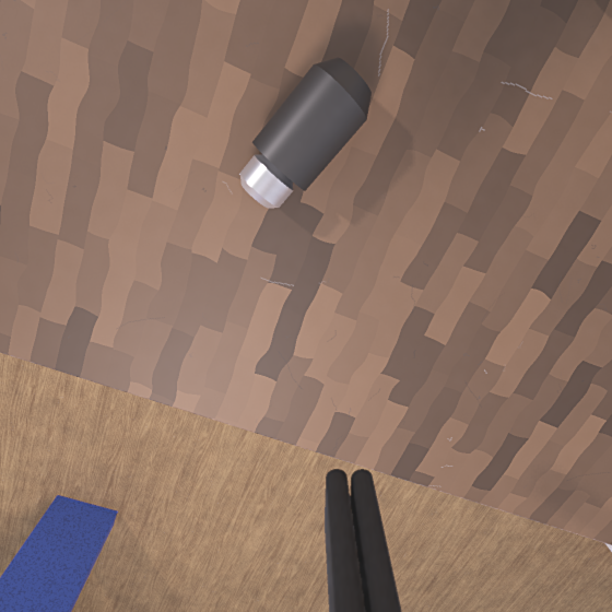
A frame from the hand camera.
**Question:** Which is farther from the spot the photo was taken from, the plug at (306,131) or the point at (438,140)?
**Answer:** The point at (438,140).

**Question:** What's the distance from my viewpoint to the point at (481,518)?
**Answer:** About 143.8 cm.

**Question:** How far does the camera sit from the point at (178,419)?
**Answer:** About 126.8 cm.

**Question:** Can you tell how far the point at (15,43) is from the camera?
**Answer:** About 14.8 cm.

**Question:** Is the gap between the camera and the point at (26,576) smaller than 180 cm?
**Answer:** Yes.

